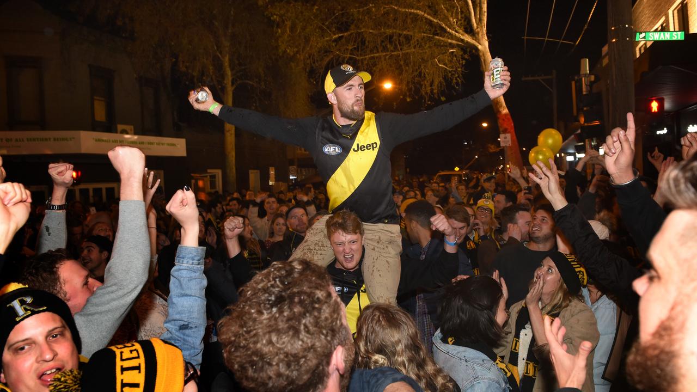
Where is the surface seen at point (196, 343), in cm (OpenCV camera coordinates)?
(-70, 68, 243)

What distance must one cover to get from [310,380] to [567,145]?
45.0m

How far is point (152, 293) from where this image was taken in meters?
4.47

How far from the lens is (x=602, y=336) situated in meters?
4.34

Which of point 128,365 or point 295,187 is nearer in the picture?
point 128,365

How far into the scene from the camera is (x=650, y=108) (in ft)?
37.8

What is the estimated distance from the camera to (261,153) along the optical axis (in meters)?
36.3

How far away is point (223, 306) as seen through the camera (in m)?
4.71

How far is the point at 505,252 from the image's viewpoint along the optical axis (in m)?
5.68

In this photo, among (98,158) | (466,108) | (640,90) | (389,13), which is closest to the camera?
(466,108)

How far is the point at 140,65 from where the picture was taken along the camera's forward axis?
928 inches

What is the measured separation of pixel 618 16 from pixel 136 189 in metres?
7.53

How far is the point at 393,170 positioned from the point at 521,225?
4583 centimetres

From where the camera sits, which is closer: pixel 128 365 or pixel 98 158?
pixel 128 365

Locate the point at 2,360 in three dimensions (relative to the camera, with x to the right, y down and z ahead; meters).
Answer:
(-1.50, 0.71, 2.29)

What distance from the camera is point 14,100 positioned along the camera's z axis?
796 inches

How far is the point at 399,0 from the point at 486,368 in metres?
15.9

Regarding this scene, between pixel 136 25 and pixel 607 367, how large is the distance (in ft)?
73.2

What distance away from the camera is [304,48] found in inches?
707

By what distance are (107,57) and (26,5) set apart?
385 cm

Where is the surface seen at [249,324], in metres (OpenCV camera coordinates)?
(-0.37, 0.47, 1.94)

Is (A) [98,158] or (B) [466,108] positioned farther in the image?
(A) [98,158]

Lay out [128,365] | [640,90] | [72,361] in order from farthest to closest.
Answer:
[640,90] → [72,361] → [128,365]
